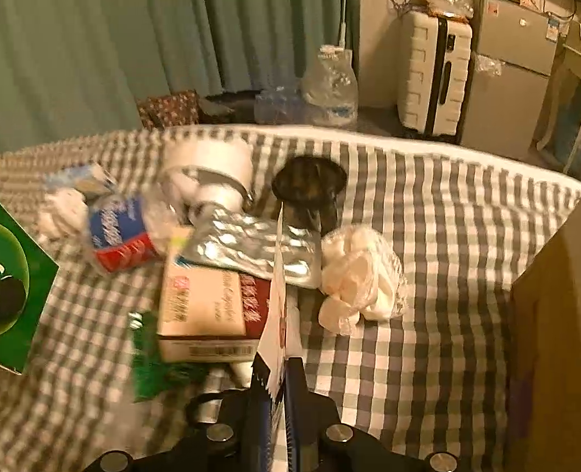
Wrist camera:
Query: Which has the lower depth value, the suitcase at (436, 75) or the black lid at (310, 179)?
Result: the black lid
Query: Give me the depth of the foil blister pack at (250, 245).
Result: 231 mm
Query: How far from pixel (123, 152) is the suitcase at (436, 75)?
Result: 1319 mm
Query: Is it more than 120 mm from the camera to the white plastic wad at (359, 278)?
Result: yes
Query: what's the gap in depth from the green packet at (156, 366) to pixel (67, 144)
Result: 214 mm
Query: How far off is the fridge at (513, 75) from whoever took this picture?
Result: 1105 mm
Query: which of pixel (27, 100) and the crumpled bottle at (123, 234) does the camera see from farther away
Result: pixel (27, 100)
